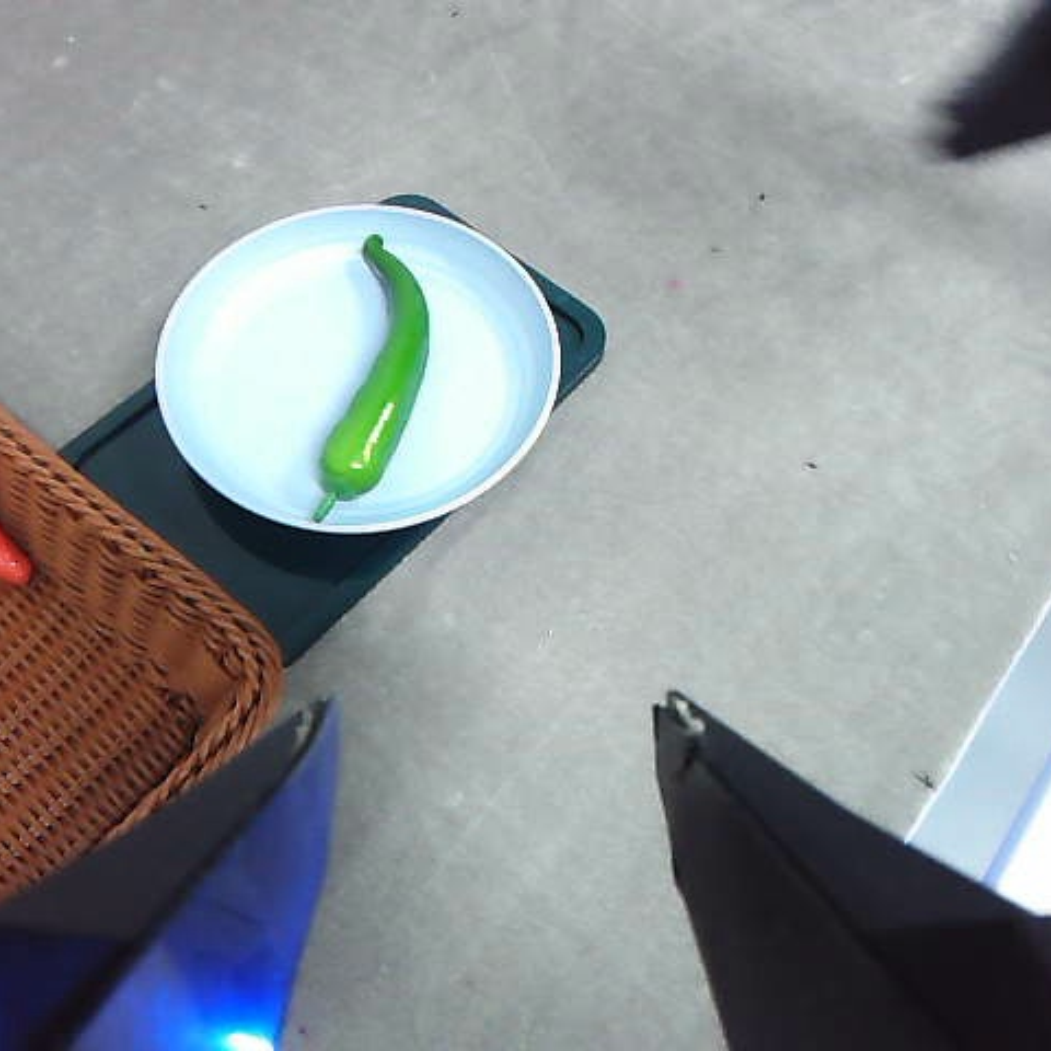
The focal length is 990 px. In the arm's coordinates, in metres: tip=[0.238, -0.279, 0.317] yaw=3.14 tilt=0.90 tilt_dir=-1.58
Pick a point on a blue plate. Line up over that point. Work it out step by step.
Blue plate: at (255, 406)
Spot straight below the gripper: (500, 988)
Error right in the image ≈ -0.122 m
Error up in the image ≈ 0.268 m
Image right, in the arm's axes = (cos(yaw), sin(yaw)) = (cos(3.14), sin(3.14)) = (-1.000, 0.002)
Image up, in the arm's axes = (-sin(yaw), cos(yaw)) = (-0.002, -1.000)
Move = error right * image right + error up * image up = -0.122 * (-1.000, 0.002) + 0.268 * (-0.002, -1.000) = (0.121, -0.268) m
New position = tip + move = (0.238, -0.279) + (0.121, -0.268) = (0.359, -0.547) m
Length of the move = sqrt(0.121^2 + (-0.268)^2) = 0.294 m
Lined up before the move (within 0.02 m)? 0.294 >= 0.02, so no
